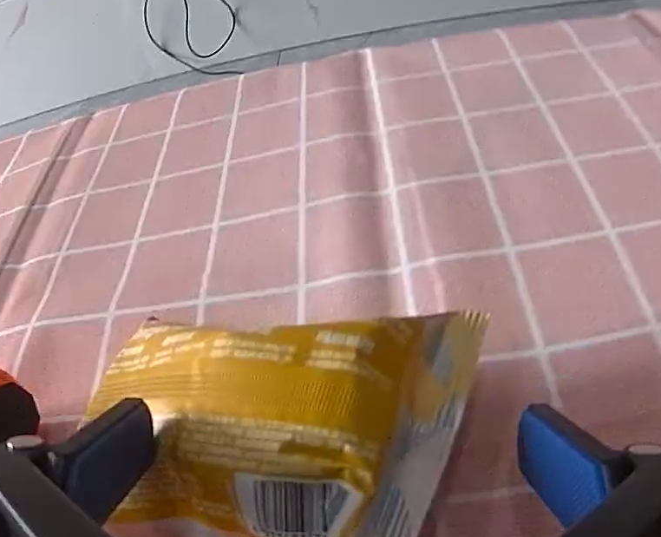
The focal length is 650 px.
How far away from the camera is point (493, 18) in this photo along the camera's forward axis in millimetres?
1267

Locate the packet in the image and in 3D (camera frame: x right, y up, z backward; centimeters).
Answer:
(279, 436), at (-1.1, -3.7, -13.8)

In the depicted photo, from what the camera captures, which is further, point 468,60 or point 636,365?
point 468,60

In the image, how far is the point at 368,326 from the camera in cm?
15.9

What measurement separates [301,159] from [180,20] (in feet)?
3.723

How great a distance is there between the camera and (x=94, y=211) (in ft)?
0.998

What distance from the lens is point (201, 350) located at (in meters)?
0.163

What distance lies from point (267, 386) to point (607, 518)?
8.8 cm

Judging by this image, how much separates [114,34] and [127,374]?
51.54 inches

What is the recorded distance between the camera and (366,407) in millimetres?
142

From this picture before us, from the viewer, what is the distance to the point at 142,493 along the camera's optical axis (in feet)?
0.498

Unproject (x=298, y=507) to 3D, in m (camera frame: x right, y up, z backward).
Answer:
(-0.007, -0.051, -0.133)

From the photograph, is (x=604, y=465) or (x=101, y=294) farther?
(x=101, y=294)

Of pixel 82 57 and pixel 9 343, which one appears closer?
pixel 9 343

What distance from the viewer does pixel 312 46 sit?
132.1 cm

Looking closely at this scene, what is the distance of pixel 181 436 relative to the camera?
14.8 cm

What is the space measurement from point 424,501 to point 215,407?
53mm

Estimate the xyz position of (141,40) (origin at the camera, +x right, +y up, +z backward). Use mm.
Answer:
(-408, 491, -1306)
